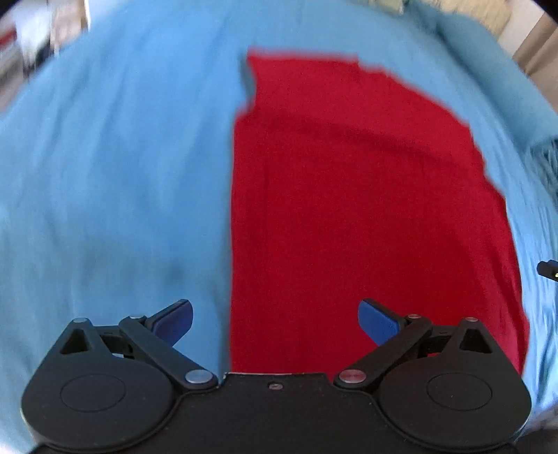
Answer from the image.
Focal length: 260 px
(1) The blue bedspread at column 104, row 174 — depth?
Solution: About 20.6cm from the camera.
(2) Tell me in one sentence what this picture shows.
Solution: A dark gripper with two blue-tipped fingers is above a red cloth laid out on a blue, pale-patterned fabric surface.
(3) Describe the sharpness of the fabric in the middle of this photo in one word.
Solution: Blurry
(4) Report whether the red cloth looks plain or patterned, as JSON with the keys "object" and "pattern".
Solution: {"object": "red cloth", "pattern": "plain"}
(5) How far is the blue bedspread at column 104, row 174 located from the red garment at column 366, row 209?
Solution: Approximately 26.1cm.
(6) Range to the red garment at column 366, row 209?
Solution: About 24.4cm from the camera.
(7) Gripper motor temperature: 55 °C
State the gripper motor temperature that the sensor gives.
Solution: 55 °C
